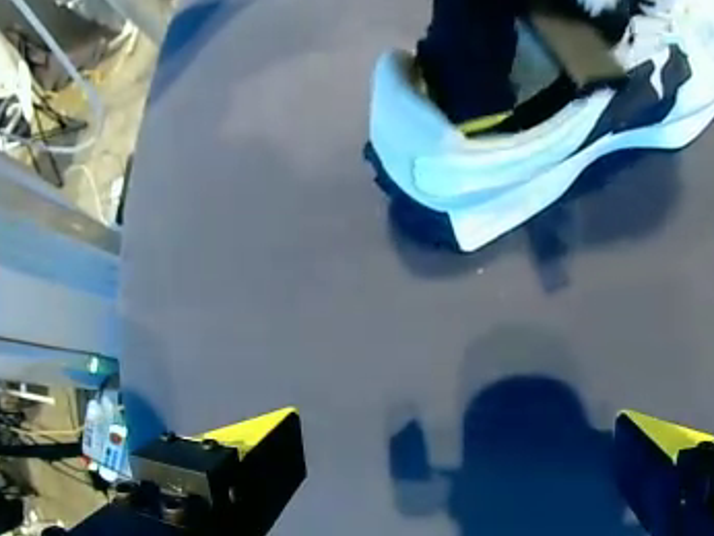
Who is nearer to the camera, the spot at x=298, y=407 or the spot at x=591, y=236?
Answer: the spot at x=591, y=236
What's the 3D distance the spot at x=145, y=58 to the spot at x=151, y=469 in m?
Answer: ~2.261 meters
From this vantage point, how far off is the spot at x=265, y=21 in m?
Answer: ~0.372 meters
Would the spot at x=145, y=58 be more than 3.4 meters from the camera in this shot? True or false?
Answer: false
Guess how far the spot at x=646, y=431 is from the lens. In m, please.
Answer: ~0.082 meters
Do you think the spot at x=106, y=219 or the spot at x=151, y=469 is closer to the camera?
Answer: the spot at x=151, y=469
